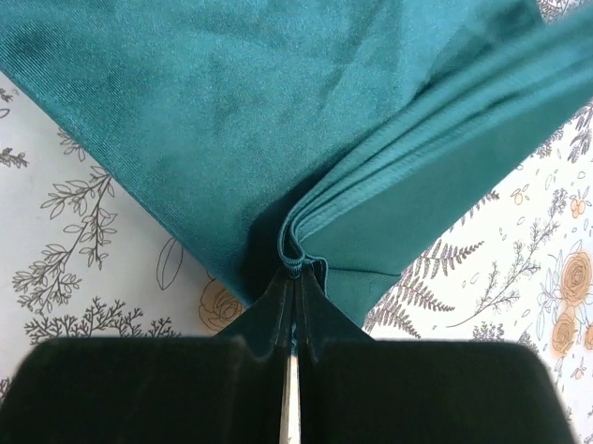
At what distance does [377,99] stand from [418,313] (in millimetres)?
112

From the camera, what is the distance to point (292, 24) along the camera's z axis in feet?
0.476

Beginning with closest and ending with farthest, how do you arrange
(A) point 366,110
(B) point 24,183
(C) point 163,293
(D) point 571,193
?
(B) point 24,183, (C) point 163,293, (A) point 366,110, (D) point 571,193

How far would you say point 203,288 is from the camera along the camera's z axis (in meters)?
0.145

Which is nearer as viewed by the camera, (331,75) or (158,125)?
(158,125)

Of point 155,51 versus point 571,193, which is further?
point 571,193

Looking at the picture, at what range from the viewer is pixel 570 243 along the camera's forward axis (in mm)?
255

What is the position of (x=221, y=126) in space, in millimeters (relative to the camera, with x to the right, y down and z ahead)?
(-28, -35, 136)

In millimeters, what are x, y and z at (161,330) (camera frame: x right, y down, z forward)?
(-51, 41, 139)

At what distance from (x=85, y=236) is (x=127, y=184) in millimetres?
23

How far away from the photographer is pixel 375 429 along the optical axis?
0.029 meters

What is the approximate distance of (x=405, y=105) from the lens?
0.174m

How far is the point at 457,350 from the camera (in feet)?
0.107

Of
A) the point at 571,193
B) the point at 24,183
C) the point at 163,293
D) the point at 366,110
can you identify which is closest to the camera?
the point at 24,183

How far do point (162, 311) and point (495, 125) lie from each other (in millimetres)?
187

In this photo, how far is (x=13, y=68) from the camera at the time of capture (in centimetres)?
11.1

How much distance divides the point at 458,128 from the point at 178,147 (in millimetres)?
136

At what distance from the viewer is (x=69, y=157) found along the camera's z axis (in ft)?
0.399

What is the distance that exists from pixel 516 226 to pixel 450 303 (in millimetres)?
70

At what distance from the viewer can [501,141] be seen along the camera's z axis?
7.85 inches

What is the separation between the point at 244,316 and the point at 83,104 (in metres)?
0.086

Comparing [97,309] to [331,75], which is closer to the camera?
[97,309]

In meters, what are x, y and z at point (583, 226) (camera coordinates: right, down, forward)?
(0.206, 0.003, 0.260)
